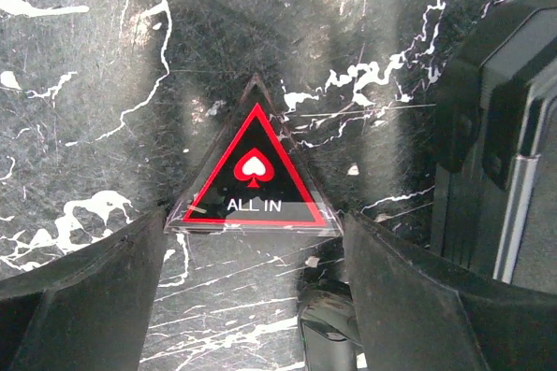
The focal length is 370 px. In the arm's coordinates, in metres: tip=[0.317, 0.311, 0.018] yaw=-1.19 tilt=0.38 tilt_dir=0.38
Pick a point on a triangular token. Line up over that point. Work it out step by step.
Triangular token: pixel (254, 185)
Spot straight below the gripper: (254, 216)
Gap right in the picture ≈ 0.000 m
Gap up in the picture ≈ 0.017 m
Picture right, in the arm's axes = (cos(yaw), sin(yaw)) = (cos(-1.19), sin(-1.19)) = (0.372, -0.928)
Picture up, in the arm's axes = (-sin(yaw), cos(yaw)) = (0.928, 0.372)
Move = gap right × picture right + gap up × picture up = 0.000 × (0.372, -0.928) + 0.017 × (0.928, 0.372) = (0.016, 0.006) m
New position = tip + move = (0.317, 0.311) + (0.016, 0.006) = (0.333, 0.317) m
Length of the move = √(0.016² + 0.006²) = 0.017 m
Lined up before moving (within 0.02 m)? 0.017 < 0.02, so yes
